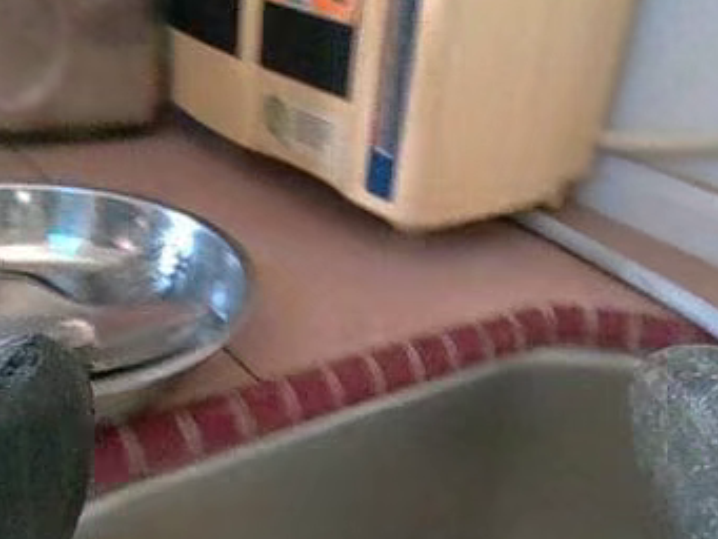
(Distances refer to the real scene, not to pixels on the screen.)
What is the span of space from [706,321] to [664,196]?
0.110m

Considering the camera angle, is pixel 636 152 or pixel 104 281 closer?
pixel 104 281

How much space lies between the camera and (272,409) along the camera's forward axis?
28.8 cm

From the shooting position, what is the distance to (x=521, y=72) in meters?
0.384

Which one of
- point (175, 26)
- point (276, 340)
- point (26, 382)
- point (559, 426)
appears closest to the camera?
point (26, 382)

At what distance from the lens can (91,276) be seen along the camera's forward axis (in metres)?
0.336

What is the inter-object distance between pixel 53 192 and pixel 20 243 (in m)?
0.027

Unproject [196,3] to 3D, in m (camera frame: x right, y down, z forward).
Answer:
(-0.090, -0.147, 0.470)

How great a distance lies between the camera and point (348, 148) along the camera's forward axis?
0.392 metres

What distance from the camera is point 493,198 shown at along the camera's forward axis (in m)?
0.405

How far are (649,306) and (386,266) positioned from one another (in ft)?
0.406

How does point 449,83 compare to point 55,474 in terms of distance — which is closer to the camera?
point 55,474

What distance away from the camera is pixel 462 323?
0.357 m

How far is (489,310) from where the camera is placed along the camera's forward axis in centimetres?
36.9

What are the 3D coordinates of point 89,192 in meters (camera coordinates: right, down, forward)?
(-0.116, -0.033, 0.359)

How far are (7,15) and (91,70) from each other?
51 mm

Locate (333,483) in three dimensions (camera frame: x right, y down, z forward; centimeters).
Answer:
(-1.0, 8.1, 31.2)

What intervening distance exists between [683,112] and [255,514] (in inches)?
12.03

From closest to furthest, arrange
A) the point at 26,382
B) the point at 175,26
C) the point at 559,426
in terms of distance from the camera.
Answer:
1. the point at 26,382
2. the point at 559,426
3. the point at 175,26

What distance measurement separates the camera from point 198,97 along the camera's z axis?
0.488 metres

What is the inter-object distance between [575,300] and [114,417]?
0.223 meters

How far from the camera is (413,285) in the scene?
380 millimetres
